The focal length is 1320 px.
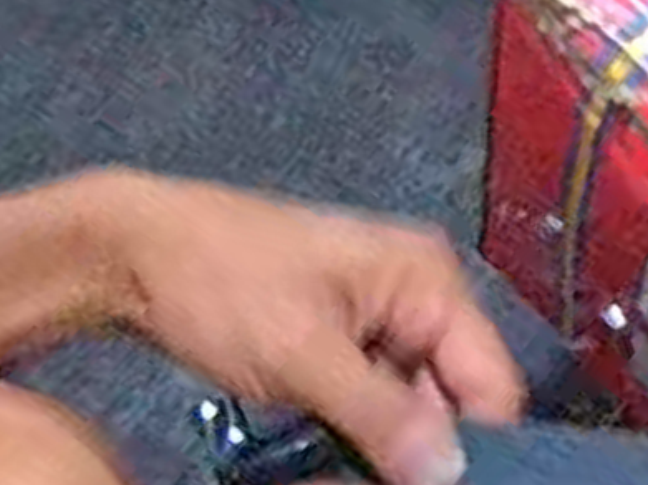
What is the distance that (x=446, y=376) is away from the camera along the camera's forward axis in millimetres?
367

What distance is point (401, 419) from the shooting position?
1.130ft

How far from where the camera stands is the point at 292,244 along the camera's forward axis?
1.177 feet

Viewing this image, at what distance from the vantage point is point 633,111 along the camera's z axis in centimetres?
36.6

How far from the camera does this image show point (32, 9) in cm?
102.3

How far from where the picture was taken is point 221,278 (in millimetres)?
356

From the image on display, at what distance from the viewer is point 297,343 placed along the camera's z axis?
0.350m

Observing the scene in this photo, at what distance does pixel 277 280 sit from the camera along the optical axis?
13.97 inches

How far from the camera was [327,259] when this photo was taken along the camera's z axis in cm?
35.8
